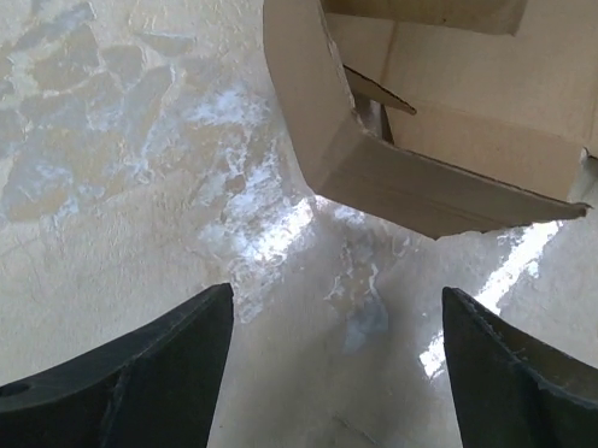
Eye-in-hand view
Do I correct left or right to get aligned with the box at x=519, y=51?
Should be right.
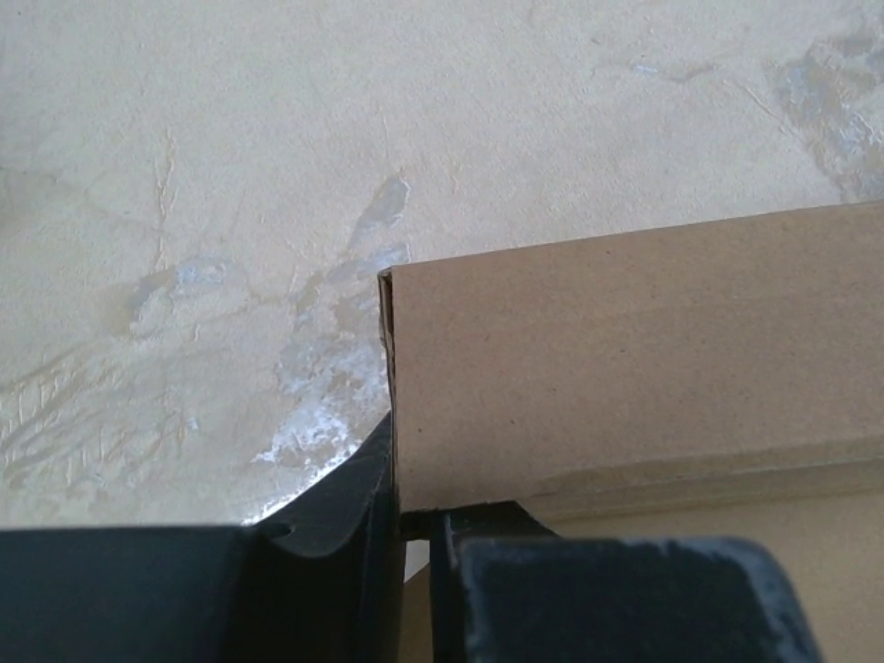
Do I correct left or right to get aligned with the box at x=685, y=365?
Should be right.
